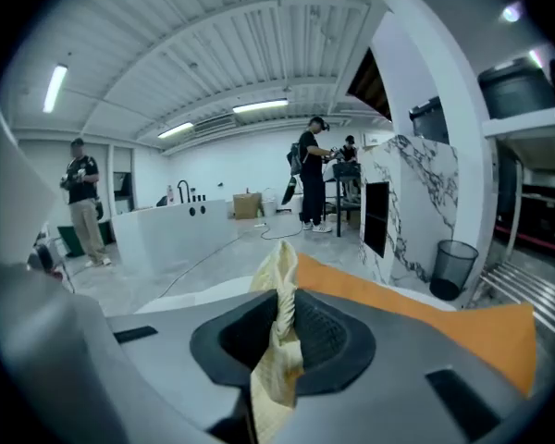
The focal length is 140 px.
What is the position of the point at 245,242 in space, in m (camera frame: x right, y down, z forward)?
(-0.404, 0.263, 1.740)

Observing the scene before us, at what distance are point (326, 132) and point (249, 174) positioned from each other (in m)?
2.590

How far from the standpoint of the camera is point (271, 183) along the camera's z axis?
399.7 centimetres

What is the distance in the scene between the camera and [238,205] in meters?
3.572

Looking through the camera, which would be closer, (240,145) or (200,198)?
(200,198)

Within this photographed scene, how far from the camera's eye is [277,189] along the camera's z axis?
4.003 m

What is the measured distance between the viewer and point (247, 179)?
4.081 meters

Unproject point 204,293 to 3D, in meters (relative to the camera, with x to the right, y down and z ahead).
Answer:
(-0.220, 0.215, 0.371)

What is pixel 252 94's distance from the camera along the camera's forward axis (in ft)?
8.079

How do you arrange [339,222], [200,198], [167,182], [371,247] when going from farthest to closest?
[167,182]
[200,198]
[339,222]
[371,247]

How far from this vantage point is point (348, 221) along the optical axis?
224.9cm

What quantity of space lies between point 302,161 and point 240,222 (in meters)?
2.053

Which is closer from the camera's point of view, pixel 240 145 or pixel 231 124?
pixel 231 124

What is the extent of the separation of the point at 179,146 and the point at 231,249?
4.514 m

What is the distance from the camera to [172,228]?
125.4 cm

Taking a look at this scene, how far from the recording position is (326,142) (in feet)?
11.559

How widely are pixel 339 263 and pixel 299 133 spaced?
385.0cm

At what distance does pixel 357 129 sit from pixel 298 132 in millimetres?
1782

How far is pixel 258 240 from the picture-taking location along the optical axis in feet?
5.902

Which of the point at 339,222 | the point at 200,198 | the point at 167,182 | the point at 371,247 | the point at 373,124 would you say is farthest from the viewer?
the point at 167,182

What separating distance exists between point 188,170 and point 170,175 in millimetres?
895

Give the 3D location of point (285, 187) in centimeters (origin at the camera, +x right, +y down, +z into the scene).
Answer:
(22.3, -100.5, 395.9)

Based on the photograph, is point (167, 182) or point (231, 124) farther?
point (167, 182)
